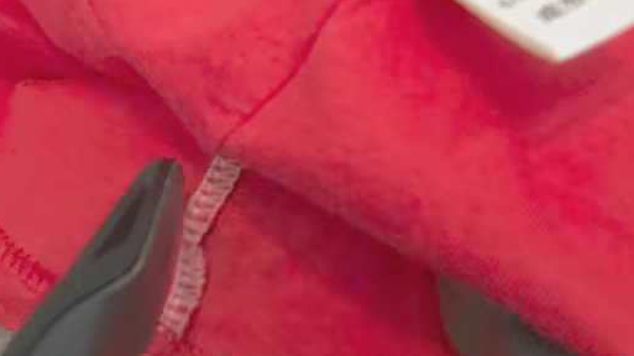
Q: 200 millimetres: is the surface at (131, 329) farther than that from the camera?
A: No
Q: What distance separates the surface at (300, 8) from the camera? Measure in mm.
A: 91 millimetres
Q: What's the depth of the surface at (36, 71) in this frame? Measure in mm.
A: 133 millimetres
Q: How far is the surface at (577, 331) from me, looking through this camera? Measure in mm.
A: 74 millimetres
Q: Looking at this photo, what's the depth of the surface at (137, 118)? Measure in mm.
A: 128 millimetres
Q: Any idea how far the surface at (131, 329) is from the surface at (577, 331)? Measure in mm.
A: 56 millimetres
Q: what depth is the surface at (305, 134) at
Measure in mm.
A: 87 millimetres
